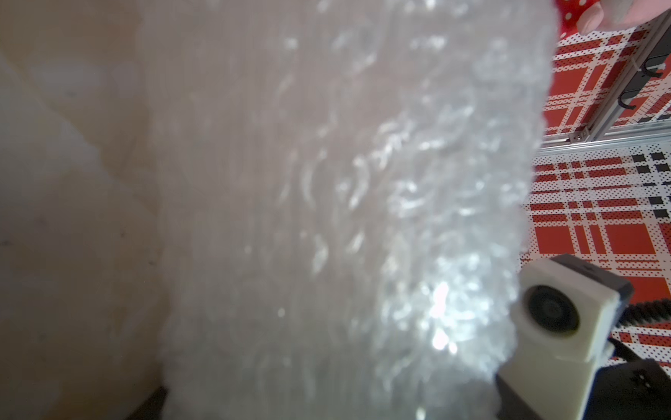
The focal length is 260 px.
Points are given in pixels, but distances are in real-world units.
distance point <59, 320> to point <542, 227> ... 0.896 m
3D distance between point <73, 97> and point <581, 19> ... 0.568 m
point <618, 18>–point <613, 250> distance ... 0.530 m
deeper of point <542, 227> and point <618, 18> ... point <542, 227>
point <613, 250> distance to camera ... 0.641 m
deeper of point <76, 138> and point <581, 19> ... point <581, 19>
